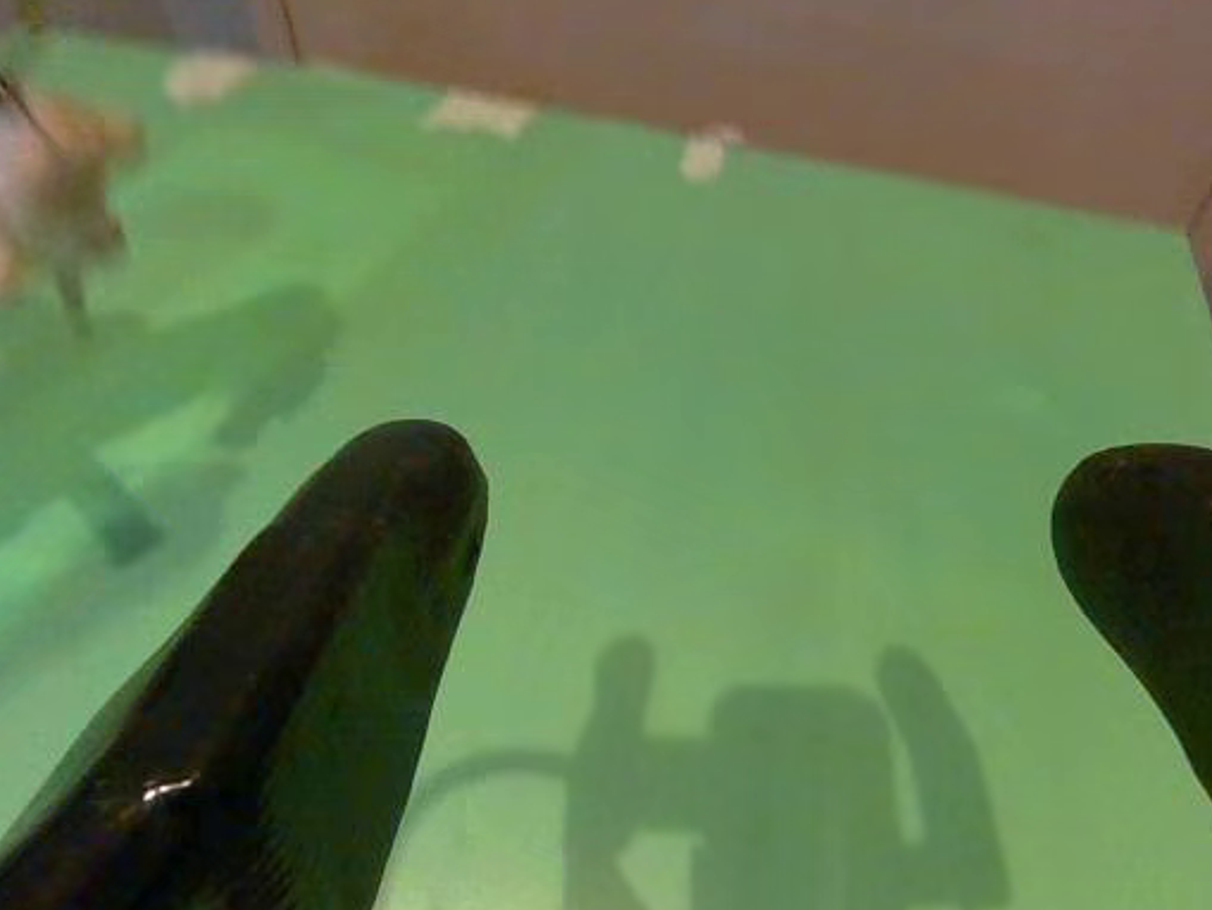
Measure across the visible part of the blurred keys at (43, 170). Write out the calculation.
Physical span ≈ 5.4 cm
Endpoints: (18, 291), (59, 95)
Apparent span = sqrt((59 - 18)^2 + (291 - 95)^2) = 200 px
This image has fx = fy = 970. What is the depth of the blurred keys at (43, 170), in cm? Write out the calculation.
Distance from the camera = focal length * physical span / apparent span = 970 * 5.4 / 200 = 26.2 cm
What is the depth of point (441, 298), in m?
0.382
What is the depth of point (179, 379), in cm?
33.3
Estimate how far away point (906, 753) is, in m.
0.262
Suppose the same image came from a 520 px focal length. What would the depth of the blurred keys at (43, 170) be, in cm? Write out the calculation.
Distance from the camera = focal length * physical span / apparent span = 520 * 5.4 / 200 = 14.0 cm
